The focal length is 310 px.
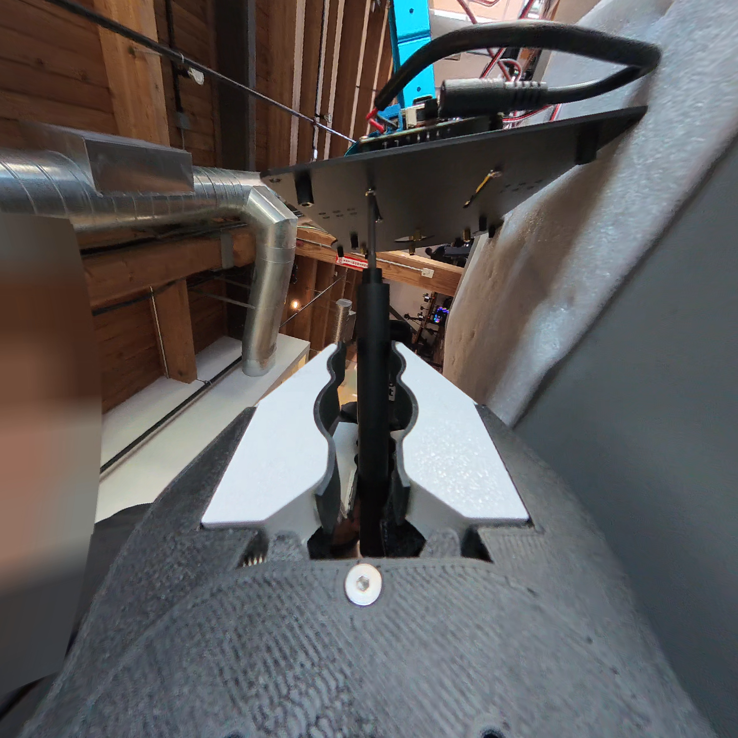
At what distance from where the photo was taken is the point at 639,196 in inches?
3.39

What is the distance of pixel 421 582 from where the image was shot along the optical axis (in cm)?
5.0

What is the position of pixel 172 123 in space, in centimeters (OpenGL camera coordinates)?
(-162.6, 203.0, -256.5)

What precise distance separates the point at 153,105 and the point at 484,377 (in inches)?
117.56

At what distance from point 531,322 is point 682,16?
98 millimetres

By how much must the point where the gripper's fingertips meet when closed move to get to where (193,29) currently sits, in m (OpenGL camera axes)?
(-1.423, 2.744, -2.361)

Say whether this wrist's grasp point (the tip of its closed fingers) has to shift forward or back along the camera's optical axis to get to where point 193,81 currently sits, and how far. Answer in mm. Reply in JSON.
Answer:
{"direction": "forward", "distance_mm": 2480}

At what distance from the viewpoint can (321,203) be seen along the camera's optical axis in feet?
0.497

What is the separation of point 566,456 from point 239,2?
158.89 inches

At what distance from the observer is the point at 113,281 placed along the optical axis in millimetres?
1860

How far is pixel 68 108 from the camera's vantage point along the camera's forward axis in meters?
1.868

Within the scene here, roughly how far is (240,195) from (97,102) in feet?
3.088

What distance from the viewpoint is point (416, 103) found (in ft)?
0.441

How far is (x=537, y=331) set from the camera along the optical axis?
5.00 inches

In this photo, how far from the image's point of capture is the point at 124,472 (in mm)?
2308

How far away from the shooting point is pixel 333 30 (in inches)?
164.74

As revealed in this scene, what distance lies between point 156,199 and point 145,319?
139.7cm

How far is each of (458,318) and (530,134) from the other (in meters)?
0.248

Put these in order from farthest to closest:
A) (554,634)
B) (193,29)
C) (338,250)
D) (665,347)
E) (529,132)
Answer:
(193,29)
(338,250)
(529,132)
(665,347)
(554,634)

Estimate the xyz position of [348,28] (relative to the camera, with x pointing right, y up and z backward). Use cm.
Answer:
(-31.1, 504.5, -458.9)

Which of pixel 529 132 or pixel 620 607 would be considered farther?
pixel 529 132

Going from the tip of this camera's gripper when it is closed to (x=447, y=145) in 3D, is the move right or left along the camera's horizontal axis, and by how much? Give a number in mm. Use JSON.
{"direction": "right", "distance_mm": 28}

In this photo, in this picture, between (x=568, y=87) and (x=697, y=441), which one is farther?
(x=568, y=87)

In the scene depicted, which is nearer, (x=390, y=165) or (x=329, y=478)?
(x=329, y=478)

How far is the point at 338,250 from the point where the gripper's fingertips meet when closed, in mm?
180

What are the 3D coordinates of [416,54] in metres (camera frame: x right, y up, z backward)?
(0.015, 0.099, -0.098)

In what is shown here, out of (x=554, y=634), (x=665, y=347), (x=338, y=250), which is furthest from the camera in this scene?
(x=338, y=250)
